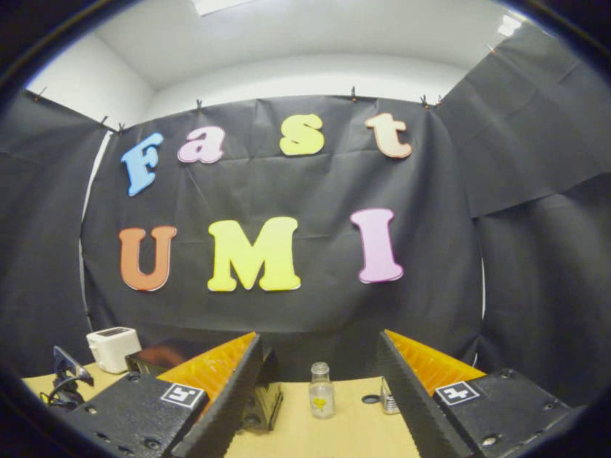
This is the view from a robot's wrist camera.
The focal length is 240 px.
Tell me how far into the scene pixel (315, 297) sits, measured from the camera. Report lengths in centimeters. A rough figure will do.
About 79 centimeters from the camera.
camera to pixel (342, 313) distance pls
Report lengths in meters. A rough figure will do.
About 0.77 meters.
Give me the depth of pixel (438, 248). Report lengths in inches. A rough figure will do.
I'd say 33 inches.
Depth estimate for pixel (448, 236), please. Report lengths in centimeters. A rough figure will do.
It's roughly 84 centimeters from the lens.
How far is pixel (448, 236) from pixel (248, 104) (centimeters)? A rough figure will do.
Estimated: 108 centimeters.
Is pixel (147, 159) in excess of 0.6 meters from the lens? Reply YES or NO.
YES
